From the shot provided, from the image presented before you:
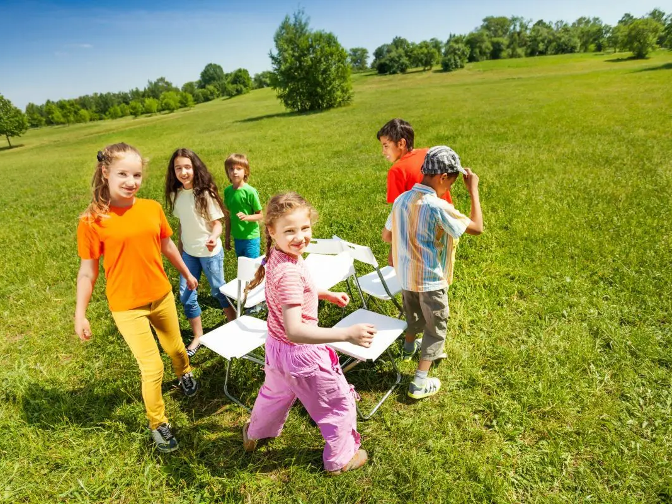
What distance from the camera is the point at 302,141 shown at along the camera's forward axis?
18090 mm

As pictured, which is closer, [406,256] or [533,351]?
[406,256]

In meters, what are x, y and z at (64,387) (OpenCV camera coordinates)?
(-2.88, 1.44, 3.93)

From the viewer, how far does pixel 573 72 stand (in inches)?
1743

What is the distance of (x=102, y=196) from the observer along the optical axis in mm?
2780

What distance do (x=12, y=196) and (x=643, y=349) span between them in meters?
18.6

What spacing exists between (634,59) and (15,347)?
76448mm

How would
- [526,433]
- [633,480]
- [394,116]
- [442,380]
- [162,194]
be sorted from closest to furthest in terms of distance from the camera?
[633,480], [526,433], [442,380], [162,194], [394,116]

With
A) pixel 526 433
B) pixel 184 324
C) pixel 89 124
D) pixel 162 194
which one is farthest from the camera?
pixel 89 124

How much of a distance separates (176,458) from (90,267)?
171 centimetres

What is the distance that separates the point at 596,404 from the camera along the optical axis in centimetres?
325

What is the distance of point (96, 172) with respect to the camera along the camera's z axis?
2.85 m

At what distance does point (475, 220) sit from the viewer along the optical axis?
9.71 ft

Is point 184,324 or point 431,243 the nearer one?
point 431,243

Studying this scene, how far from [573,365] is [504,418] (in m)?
1.05

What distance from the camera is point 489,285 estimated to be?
510 cm

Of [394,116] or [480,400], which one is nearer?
[480,400]

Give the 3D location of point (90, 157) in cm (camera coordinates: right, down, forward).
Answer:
(-1555, -602, 2347)

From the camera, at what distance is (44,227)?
9.52 metres

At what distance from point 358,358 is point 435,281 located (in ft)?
3.03

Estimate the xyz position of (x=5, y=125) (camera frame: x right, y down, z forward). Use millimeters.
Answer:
(-39828, -15327, 44741)

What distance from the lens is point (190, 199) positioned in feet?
13.6

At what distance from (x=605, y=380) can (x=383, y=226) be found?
14.2 feet
